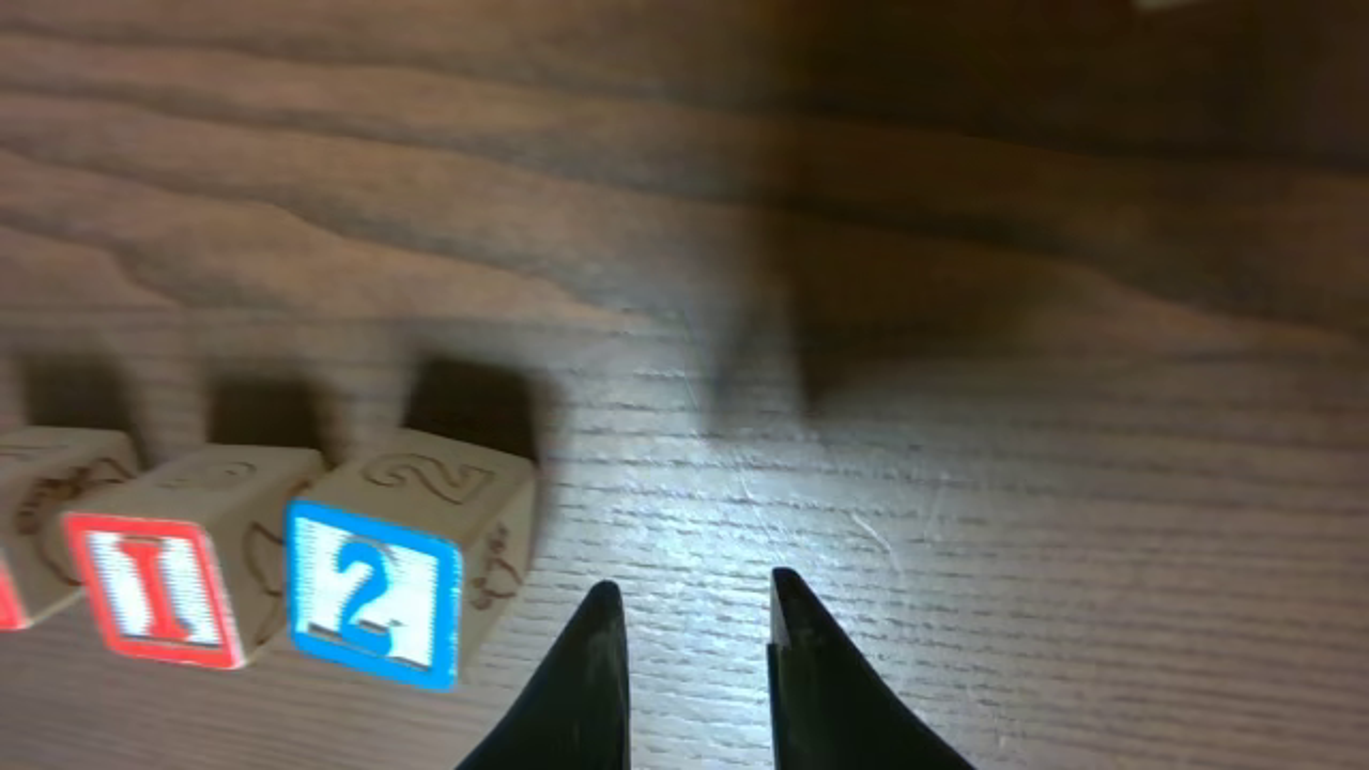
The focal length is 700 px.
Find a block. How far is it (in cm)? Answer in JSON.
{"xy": [411, 525], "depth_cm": 10.5}
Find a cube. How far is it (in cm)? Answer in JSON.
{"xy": [58, 460], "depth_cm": 13.7}
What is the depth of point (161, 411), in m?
0.146
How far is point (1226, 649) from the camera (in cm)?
11.4
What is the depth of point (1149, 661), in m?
0.118
